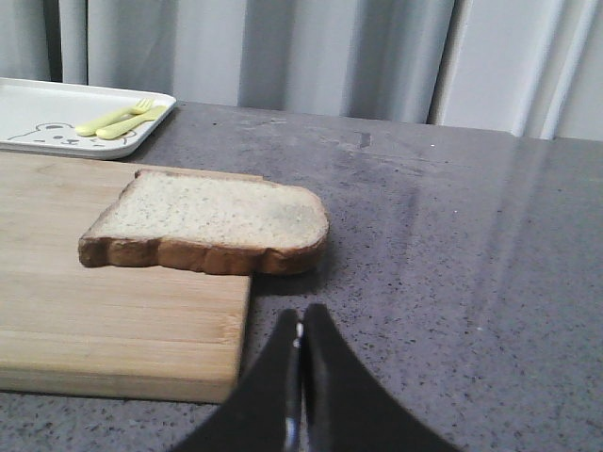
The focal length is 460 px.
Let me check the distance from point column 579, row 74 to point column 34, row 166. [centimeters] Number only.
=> 73.4
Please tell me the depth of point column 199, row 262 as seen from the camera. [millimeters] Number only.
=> 260
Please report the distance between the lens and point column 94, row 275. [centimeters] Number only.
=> 25.1
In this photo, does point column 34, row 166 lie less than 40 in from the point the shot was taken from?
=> yes
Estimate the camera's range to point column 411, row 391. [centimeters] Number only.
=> 22.0
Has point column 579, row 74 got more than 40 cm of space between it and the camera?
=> yes
